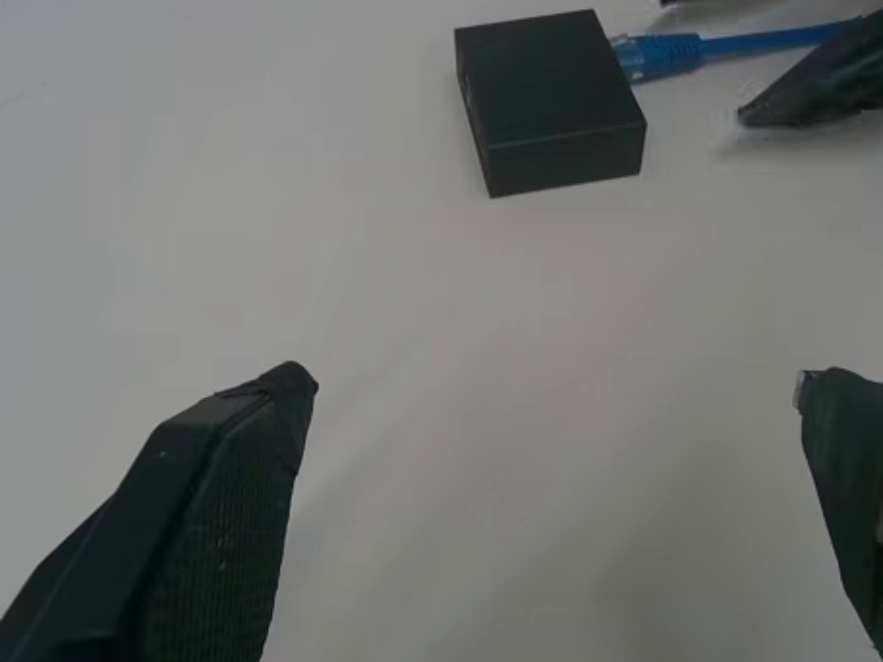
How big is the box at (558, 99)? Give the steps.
Real size ~ 4.5 cm
Endpoints: (467, 114), (631, 88)
Apparent size = sqrt((631 - 467)**2 + (114 - 88)**2) = 166 px
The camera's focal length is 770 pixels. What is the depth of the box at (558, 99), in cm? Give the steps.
Distance from the camera = focal length * real size / apparent size = 770 * 4.5 / 166 = 20.9 cm
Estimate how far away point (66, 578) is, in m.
0.061
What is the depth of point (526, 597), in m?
0.146
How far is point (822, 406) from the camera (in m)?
0.092
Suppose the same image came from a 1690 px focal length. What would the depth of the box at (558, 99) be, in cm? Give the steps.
Distance from the camera = focal length * real size / apparent size = 1690 * 4.5 / 166 = 45.8 cm
